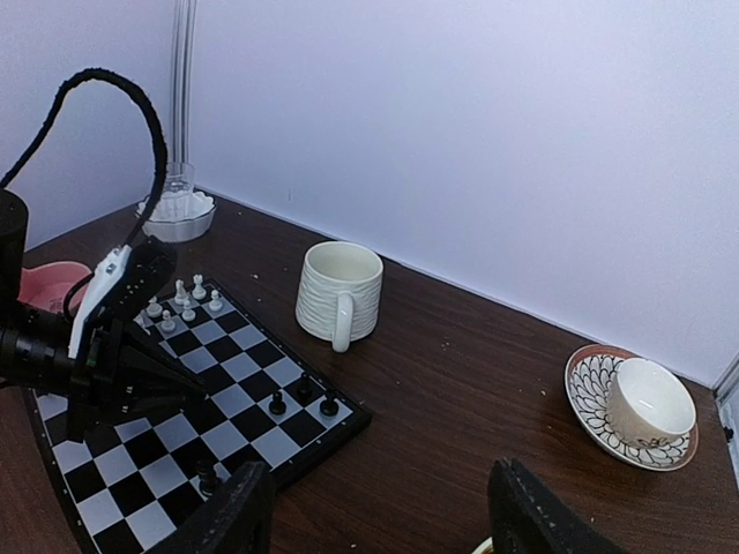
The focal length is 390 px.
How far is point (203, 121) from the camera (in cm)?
73.8
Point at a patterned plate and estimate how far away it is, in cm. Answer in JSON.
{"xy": [594, 364], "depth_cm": 45.7}
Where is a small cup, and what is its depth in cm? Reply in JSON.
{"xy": [337, 306], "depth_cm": 40.1}
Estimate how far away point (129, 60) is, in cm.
57.5
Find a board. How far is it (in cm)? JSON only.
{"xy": [127, 489], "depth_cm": 23.2}
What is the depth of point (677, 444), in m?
0.340
